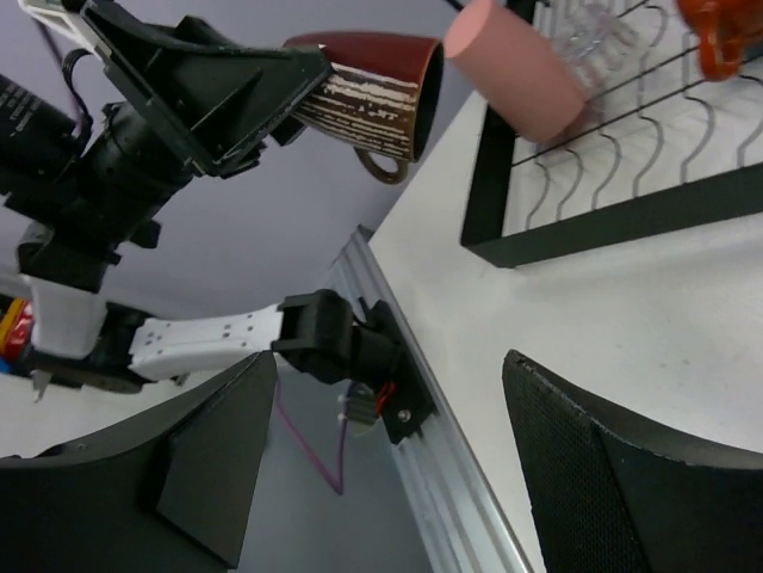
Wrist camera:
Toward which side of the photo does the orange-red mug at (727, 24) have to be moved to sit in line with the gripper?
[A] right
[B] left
[B] left
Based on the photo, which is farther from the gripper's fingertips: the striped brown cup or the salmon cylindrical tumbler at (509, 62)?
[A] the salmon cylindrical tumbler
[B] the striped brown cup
[A] the salmon cylindrical tumbler
